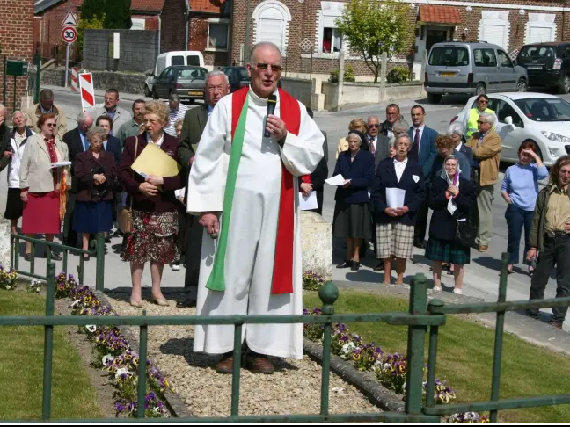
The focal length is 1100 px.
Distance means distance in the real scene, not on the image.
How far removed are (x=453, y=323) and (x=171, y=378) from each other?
3740 mm

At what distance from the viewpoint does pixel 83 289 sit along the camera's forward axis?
1030cm

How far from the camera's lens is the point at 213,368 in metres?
7.77

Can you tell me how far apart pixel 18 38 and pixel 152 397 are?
78.3ft

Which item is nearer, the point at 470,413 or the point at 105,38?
the point at 470,413

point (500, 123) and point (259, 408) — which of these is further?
point (500, 123)

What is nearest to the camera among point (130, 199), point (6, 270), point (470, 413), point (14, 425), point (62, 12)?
point (14, 425)

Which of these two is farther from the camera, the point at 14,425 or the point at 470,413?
the point at 470,413

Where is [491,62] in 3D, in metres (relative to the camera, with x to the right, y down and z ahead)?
(6.60, -4.83, 35.22)

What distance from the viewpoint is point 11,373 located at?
789 cm

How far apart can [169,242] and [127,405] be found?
2796mm

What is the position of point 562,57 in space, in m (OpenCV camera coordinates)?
(9.58, -5.39, 37.98)

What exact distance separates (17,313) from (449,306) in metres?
5.99

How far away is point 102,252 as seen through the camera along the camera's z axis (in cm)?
1022

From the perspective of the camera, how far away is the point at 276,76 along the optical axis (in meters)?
7.10

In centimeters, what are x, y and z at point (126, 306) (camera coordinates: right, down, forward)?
(-143, 84, 995)

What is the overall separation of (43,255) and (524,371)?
6.82 meters

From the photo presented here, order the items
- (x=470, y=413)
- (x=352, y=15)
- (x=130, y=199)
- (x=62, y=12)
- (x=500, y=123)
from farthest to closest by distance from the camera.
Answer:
(x=62, y=12) > (x=352, y=15) > (x=500, y=123) > (x=130, y=199) > (x=470, y=413)

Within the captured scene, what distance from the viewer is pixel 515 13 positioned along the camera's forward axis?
50.4 m

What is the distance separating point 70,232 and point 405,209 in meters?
4.20

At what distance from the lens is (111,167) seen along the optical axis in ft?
41.6

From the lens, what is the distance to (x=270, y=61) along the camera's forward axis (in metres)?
7.01

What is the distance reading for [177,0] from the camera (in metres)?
52.8
